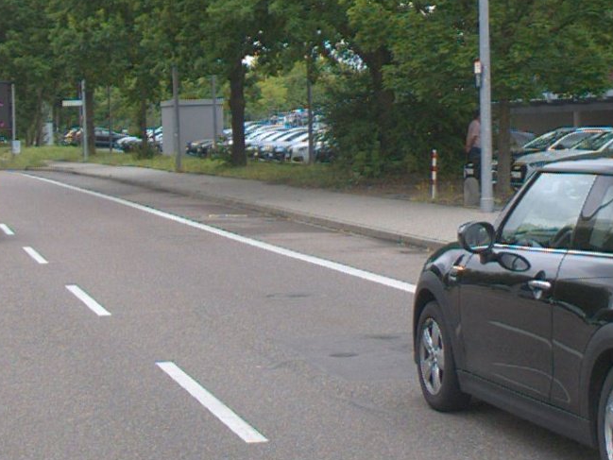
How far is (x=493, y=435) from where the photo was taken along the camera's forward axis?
26.1 feet

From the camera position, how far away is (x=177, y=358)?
11.3 metres

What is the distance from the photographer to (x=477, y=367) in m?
8.26

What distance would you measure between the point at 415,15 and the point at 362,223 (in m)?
8.37

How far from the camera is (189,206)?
34316 mm

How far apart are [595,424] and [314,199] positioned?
25.8 m

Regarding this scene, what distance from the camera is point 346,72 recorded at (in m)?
38.4

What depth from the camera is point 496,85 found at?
27147mm

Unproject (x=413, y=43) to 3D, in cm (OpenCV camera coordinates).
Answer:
(196, -326, 2788)

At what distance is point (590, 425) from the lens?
6.95 m

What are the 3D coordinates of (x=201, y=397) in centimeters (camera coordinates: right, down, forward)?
(-64, 97, 939)

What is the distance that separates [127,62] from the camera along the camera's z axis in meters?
66.2

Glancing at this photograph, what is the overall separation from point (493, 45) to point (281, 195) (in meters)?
7.72

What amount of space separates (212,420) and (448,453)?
1.57m

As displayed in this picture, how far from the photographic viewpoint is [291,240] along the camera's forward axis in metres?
23.5

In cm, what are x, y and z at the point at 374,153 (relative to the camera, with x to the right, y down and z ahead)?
(165, -177, 3692)

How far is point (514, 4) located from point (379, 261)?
9.93m

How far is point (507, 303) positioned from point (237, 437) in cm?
157
